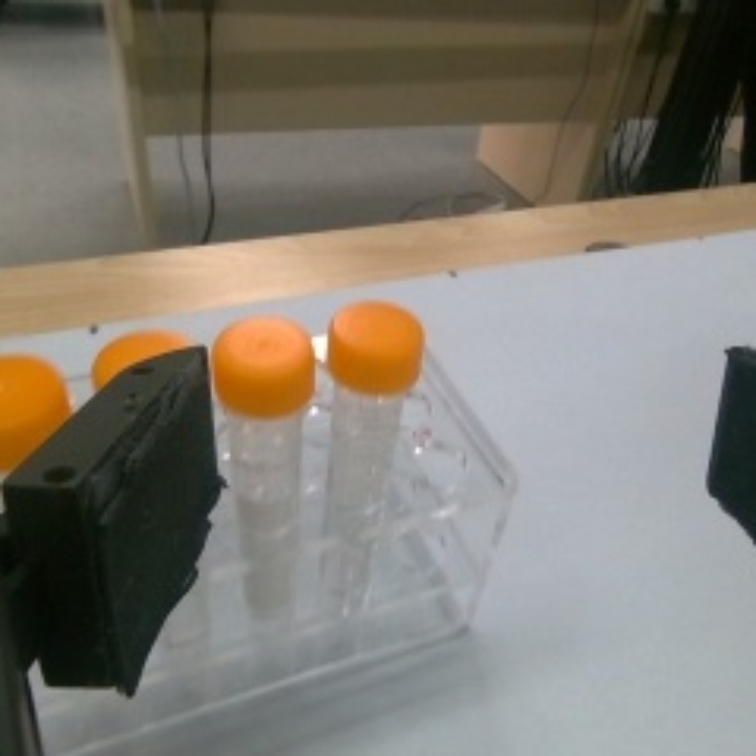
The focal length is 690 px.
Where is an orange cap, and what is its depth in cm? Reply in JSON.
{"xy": [263, 348], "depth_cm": 14.0}
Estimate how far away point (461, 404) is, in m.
0.20
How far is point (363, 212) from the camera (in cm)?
195.4
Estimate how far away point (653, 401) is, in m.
0.33
